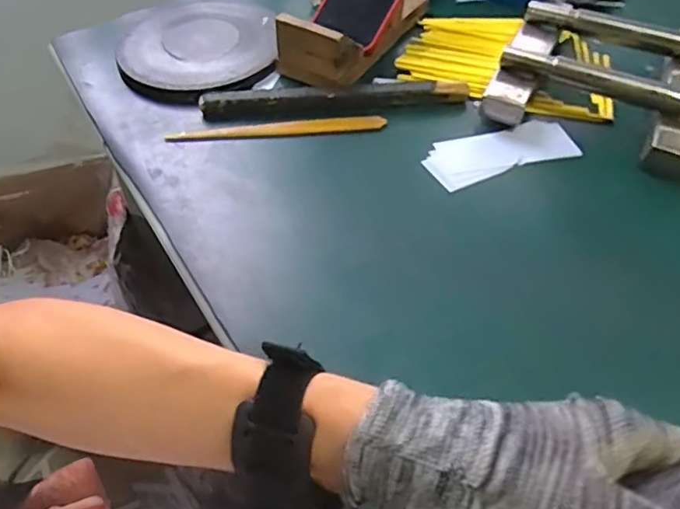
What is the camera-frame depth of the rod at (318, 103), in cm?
59.1
